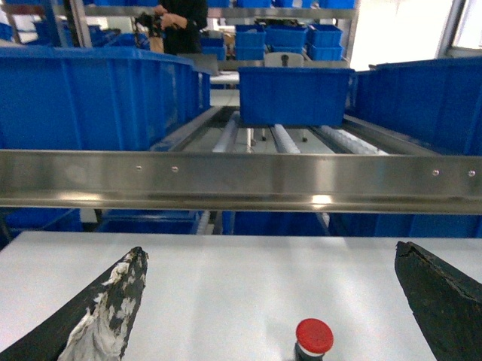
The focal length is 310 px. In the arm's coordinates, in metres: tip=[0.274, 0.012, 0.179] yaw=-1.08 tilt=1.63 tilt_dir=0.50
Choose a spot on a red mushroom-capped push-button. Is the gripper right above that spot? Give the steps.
Red mushroom-capped push-button: pixel (313, 335)
Where the gripper would land: below the image
Error right in the image: about 0.062 m
Error up in the image: about 0.127 m
Image right, in the arm's axes = (cos(yaw), sin(yaw)) = (cos(-1.08), sin(-1.08)) = (0.471, -0.882)
Image up, in the arm's axes = (-sin(yaw), cos(yaw)) = (0.882, 0.471)
Move = error right * image right + error up * image up = 0.062 * (0.471, -0.882) + 0.127 * (0.882, 0.471) = (0.141, 0.005) m
Target = tip + move = (0.274, 0.012) + (0.141, 0.005) = (0.415, 0.017) m
Length of the move = sqrt(0.141^2 + 0.005^2) = 0.141 m
Lined up (within 0.02 m)? 0.141 >= 0.02, so no
